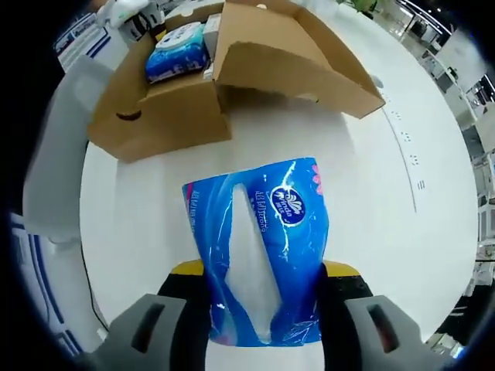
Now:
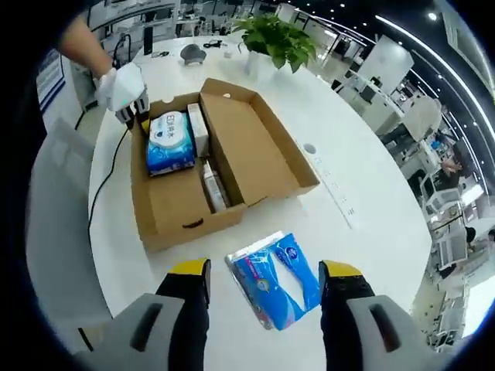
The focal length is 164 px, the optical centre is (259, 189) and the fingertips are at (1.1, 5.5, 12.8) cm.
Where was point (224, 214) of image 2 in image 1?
[167, 97]
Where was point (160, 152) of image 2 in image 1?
[161, 55]
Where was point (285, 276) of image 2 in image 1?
[247, 252]
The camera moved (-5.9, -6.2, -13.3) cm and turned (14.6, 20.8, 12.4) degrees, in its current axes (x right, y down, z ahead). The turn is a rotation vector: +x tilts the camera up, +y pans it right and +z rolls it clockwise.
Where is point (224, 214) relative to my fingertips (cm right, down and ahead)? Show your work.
In image 1: (167, 97)
Lens distortion: too large to triangulate
Estimated depth ≈ 20.4 cm
Right of the camera ≈ -4.5 cm
Down from the camera ≈ 3.2 cm
From the fingertips = (right, down, depth) - fingertips = (-4.5, 3.2, 20.4) - (1.1, 5.5, 12.8) = (-5.6, -2.3, 7.6) cm
Would the fingertips close on that exact spot? no
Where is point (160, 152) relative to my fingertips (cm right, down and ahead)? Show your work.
In image 1: (161, 55)
Lens distortion: too large to triangulate
Estimated depth ≈ 25.5 cm
Right of the camera ≈ -18.3 cm
Down from the camera ≈ -6.8 cm
From the fingertips = (right, down, depth) - fingertips = (-18.3, -6.8, 25.5) - (1.1, 5.5, 12.8) = (-19.4, -12.3, 12.7) cm
Would the fingertips close on that exact spot? no
